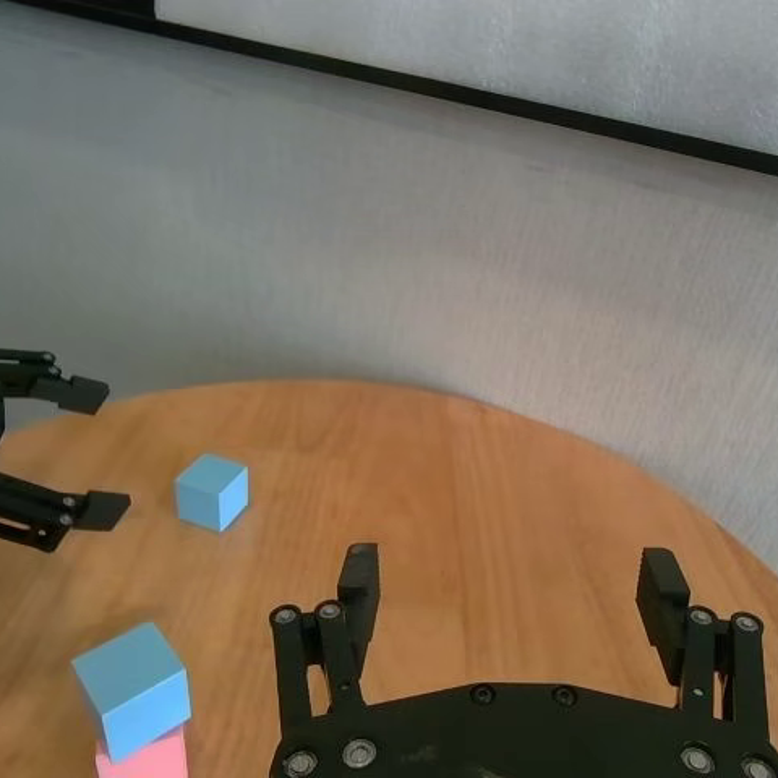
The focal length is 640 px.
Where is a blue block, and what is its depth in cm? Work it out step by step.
Location: (132, 676)
Endpoints: (111, 640), (159, 737)
Size in the image = √((159 - 111)² + (737 - 640)²) = 108 px
True size ≈ 4.1 cm
Depth = focal length · true size / size in the image = 640 · 4.1 / 108 = 24.3 cm
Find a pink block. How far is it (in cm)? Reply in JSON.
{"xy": [161, 752], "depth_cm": 24.8}
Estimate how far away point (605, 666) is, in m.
0.345
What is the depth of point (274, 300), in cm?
63.0
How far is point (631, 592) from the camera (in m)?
0.395
